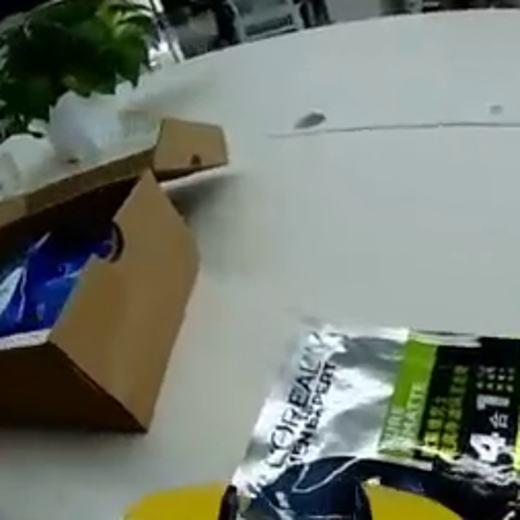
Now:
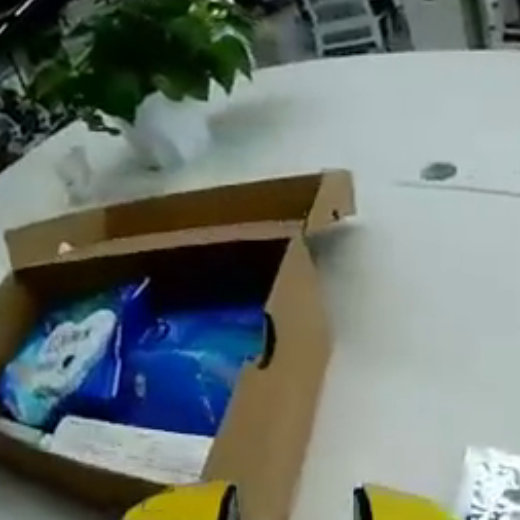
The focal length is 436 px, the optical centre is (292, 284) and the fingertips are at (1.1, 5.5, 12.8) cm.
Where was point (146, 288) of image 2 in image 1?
[47, 240]
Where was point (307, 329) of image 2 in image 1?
[163, 244]
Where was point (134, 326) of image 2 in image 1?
[38, 269]
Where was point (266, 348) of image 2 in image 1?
[115, 249]
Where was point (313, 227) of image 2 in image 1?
[166, 164]
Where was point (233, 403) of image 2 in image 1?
[78, 288]
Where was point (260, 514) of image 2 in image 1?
[114, 381]
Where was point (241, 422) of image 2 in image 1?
[86, 301]
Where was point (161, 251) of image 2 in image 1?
[55, 207]
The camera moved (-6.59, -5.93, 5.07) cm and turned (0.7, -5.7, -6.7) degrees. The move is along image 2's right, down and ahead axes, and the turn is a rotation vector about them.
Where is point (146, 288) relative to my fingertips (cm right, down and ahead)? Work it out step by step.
Same point in image 1: (47, 240)
Lens distortion: too large to triangulate
Depth ≈ 30.1 cm
Right of the camera ≈ -10.5 cm
Down from the camera ≈ 0.3 cm
Offset = (right, down, depth) − fingertips = (-10.5, 0.3, 30.1) − (1.1, 5.5, 12.8) = (-11.6, -5.2, 17.3) cm
Between the fingers? no
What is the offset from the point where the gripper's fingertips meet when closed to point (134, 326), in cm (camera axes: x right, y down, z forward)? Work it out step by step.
Same point in image 1: (38, 269)
Lens distortion: too large to triangulate
Depth ≈ 28.4 cm
Right of the camera ≈ -10.8 cm
Down from the camera ≈ 2.9 cm
Offset = (right, down, depth) − fingertips = (-10.8, 2.9, 28.4) − (1.1, 5.5, 12.8) = (-11.9, -2.6, 15.6) cm
Between the fingers? no
